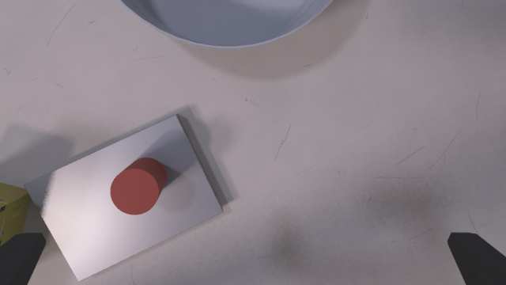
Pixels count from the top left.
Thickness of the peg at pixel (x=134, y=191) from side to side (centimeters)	3 cm
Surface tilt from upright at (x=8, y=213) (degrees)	0 degrees
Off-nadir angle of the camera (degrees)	9 degrees
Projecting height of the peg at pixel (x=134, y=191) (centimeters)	5 cm
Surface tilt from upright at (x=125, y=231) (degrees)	90 degrees
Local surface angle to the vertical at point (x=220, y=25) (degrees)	90 degrees
